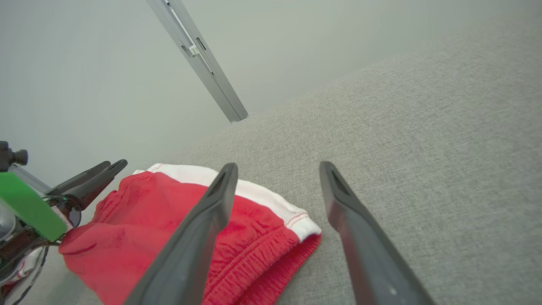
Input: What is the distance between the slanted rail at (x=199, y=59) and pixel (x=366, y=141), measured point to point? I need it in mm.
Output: 554
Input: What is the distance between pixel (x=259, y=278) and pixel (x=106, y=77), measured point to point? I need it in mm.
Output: 760
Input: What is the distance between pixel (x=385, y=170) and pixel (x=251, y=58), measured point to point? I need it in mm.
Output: 525
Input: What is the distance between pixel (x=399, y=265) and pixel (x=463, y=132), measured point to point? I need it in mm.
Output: 158
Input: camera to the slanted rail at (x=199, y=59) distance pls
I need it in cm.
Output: 59
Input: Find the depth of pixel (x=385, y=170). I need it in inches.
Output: 6
